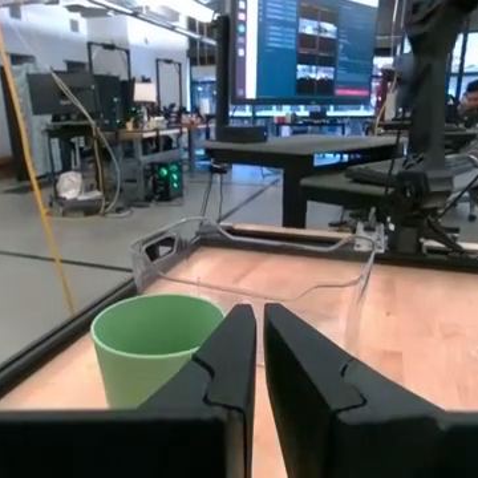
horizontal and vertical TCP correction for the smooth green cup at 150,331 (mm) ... left by 58, then down by 114
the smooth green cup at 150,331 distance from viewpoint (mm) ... 317
